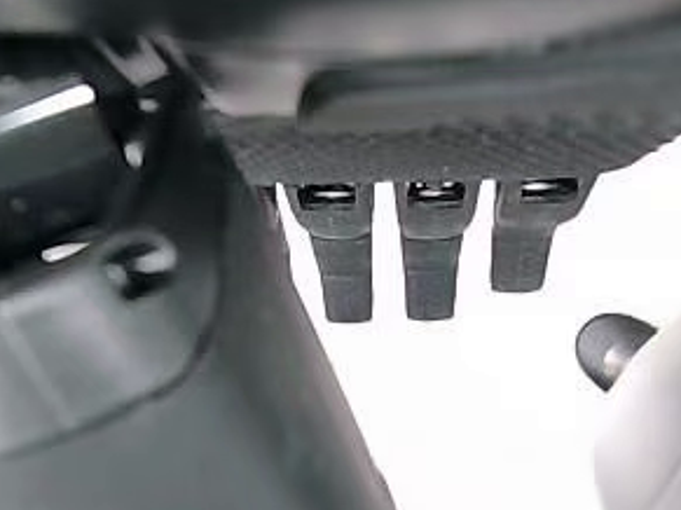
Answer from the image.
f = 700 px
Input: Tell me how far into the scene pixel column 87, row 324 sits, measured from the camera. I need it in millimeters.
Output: Approx. 55 millimeters
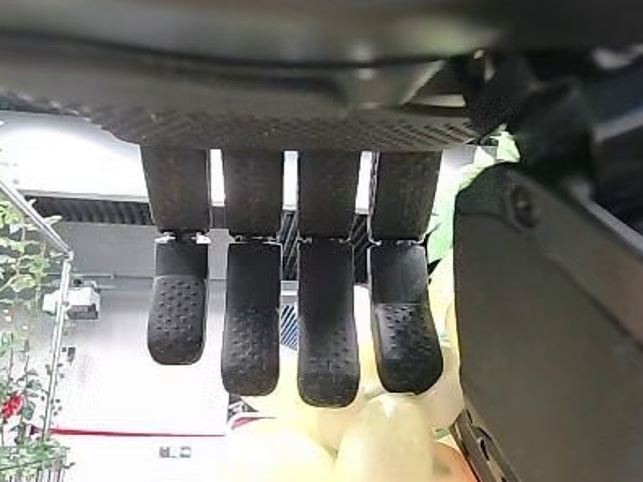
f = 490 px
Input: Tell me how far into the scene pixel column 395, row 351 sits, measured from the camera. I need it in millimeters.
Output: Approx. 122 millimeters
